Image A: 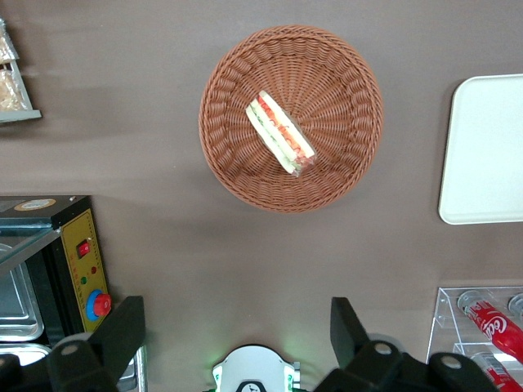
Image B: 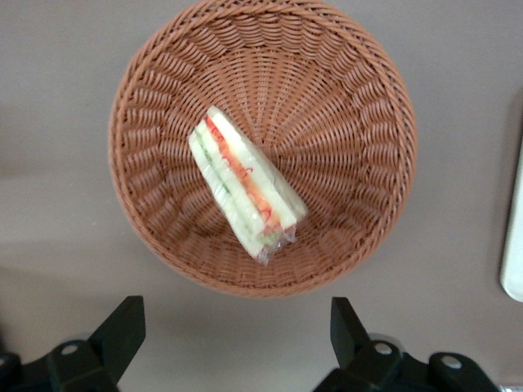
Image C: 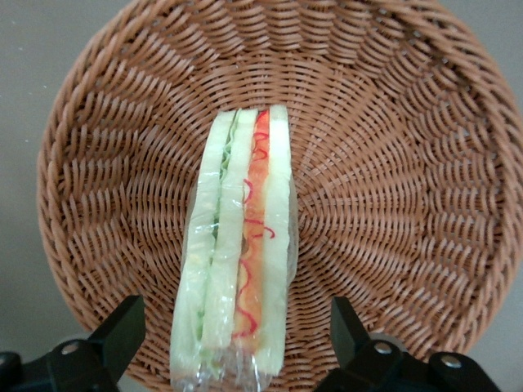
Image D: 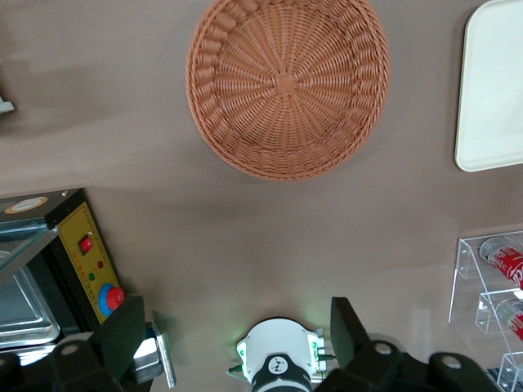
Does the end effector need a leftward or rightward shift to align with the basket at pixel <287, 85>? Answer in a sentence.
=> For the basket at pixel <287, 85>, it's right.
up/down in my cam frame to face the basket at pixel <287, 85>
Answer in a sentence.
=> Head up to aim at the basket at pixel <287, 85>.
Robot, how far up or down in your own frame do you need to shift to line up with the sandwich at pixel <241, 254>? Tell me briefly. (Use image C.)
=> Should be 0.030 m up.
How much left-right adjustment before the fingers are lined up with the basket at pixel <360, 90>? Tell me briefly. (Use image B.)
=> 0.106 m to the right, approximately.
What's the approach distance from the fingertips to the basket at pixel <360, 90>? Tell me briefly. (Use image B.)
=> 0.167 m in the pointing direction.
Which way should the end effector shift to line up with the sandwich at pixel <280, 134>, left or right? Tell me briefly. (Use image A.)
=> Looks like right.
